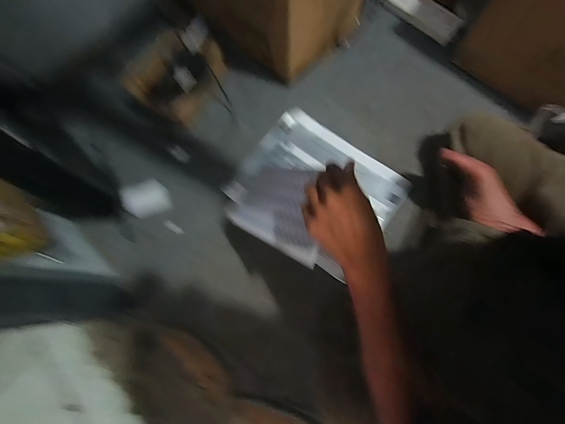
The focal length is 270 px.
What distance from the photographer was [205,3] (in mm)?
687

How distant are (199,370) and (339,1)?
836 millimetres

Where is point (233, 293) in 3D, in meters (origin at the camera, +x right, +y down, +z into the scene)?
(-0.102, 0.171, 0.564)

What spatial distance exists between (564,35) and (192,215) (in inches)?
32.80

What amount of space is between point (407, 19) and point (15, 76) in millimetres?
1014

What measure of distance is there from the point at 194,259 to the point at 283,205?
10.55 inches

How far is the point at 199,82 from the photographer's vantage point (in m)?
0.703

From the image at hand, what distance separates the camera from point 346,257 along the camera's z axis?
0.306m

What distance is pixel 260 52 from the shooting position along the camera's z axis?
68.6cm

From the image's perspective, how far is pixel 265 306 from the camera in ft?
1.818

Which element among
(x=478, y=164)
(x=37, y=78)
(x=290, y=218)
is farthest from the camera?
(x=37, y=78)

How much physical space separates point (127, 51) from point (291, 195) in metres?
0.665

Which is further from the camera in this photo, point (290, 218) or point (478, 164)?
point (478, 164)

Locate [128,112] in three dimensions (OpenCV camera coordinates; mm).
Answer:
(-395, -254, 690)

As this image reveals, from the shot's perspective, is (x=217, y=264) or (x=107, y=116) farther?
(x=107, y=116)

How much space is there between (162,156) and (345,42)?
584mm

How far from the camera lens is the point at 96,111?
67.3 centimetres

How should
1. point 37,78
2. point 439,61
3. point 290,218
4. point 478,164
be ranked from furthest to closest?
point 439,61
point 37,78
point 478,164
point 290,218

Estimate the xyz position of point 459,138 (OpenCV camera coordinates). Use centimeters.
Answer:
(36.2, -15.0, 55.3)

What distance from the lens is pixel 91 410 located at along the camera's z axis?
50.7cm

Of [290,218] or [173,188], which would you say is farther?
[173,188]

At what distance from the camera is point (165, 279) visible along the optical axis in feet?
1.837

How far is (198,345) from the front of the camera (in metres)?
0.545
